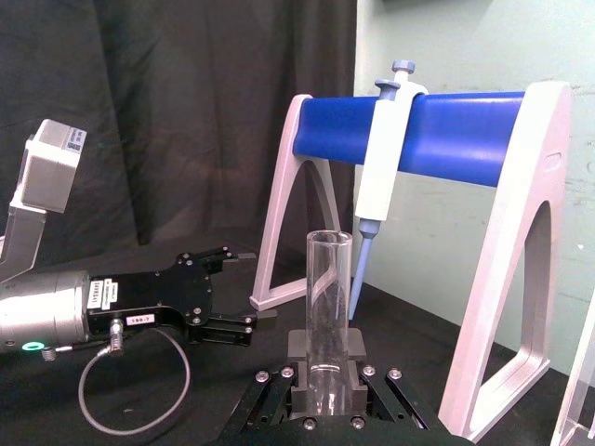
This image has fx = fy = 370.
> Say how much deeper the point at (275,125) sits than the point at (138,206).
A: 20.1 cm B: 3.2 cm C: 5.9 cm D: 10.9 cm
D
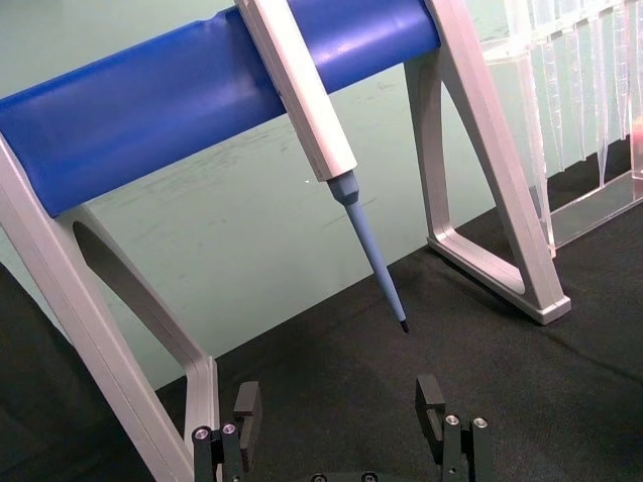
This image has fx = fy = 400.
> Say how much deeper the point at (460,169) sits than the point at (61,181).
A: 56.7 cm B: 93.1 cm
A
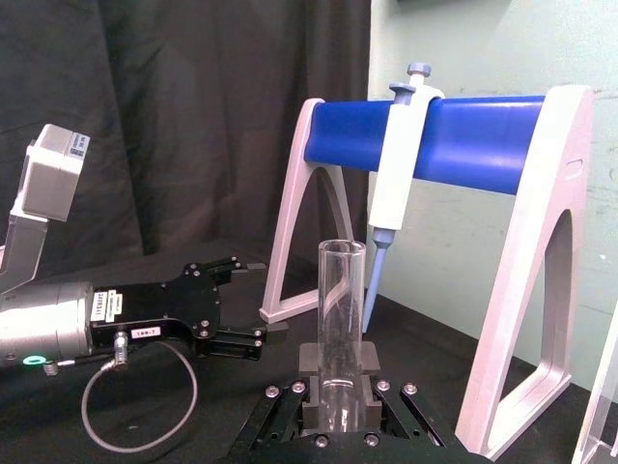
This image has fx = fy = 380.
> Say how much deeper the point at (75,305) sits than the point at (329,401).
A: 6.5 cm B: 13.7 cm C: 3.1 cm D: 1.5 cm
B
